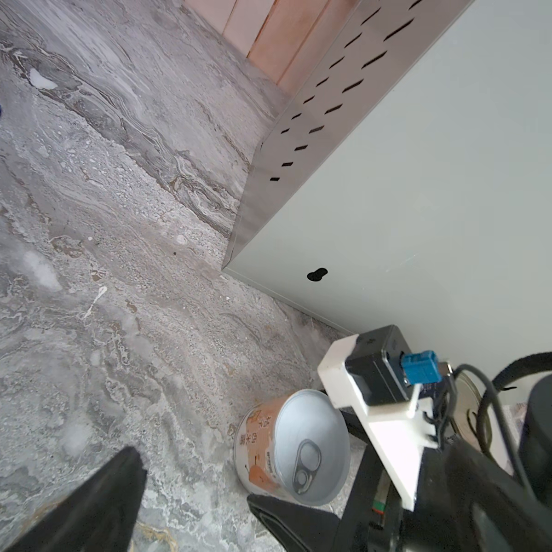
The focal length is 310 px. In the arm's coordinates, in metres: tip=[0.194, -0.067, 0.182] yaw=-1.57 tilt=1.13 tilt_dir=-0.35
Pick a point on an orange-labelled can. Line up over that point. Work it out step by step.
Orange-labelled can: pixel (291, 449)
Going straight down, the gripper lands at: (143, 478)
Offset right in the image ≈ 0.084 m
Offset up in the image ≈ 0.016 m
Image right, in the arm's axes = (cos(yaw), sin(yaw)) = (cos(-1.57), sin(-1.57)) = (0.001, -1.000)
Image up, in the arm's axes = (-sin(yaw), cos(yaw)) = (1.000, 0.001)
Move = offset right · image right + offset up · image up = 0.084 · (0.001, -1.000) + 0.016 · (1.000, 0.001) = (0.016, -0.084) m
Goal = tip + move = (0.194, -0.067) + (0.016, -0.084) = (0.210, -0.151) m
Distance to move = √(0.016² + (-0.084)²) = 0.086 m
Already lined up (within 0.02 m)? 0.086 ≥ 0.02, so no
